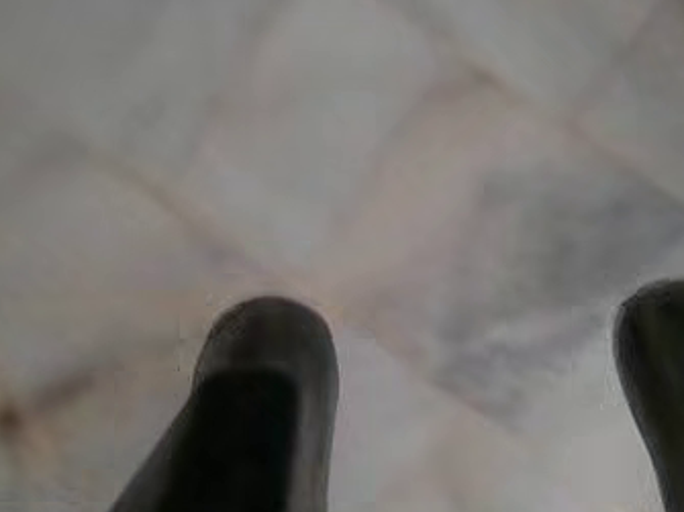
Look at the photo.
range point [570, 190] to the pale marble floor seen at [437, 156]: 4.6 inches
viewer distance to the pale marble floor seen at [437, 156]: 27.8 inches
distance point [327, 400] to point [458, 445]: 22.8 inches
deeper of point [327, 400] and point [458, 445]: point [458, 445]
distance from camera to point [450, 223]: 27.2 inches
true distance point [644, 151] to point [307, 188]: 11.4 inches
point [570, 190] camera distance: 27.4 inches
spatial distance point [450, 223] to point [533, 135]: 4.2 inches
